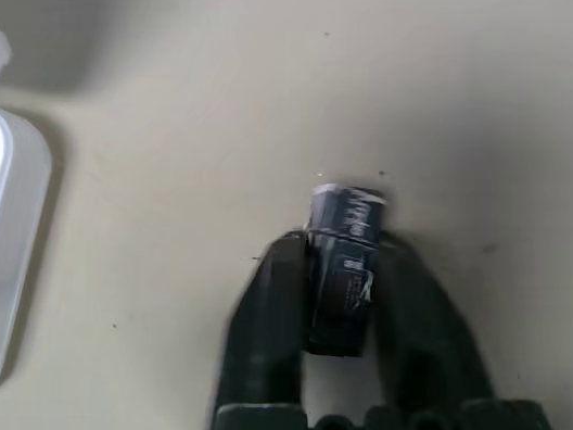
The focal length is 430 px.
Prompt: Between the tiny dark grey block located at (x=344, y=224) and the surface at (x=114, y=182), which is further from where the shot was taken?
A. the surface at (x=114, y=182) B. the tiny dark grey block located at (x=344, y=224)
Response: A

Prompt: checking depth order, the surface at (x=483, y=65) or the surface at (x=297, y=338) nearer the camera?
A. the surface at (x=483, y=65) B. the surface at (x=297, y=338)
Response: B

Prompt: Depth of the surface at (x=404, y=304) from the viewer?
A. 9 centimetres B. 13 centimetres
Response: A

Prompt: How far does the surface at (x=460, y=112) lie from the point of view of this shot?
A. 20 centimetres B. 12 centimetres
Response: B

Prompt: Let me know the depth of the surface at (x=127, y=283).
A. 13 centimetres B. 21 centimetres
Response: A

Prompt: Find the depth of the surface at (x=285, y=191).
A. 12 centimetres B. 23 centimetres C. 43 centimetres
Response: A

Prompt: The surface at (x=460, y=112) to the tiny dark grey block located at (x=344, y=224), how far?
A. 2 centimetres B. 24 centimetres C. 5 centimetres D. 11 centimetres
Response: C

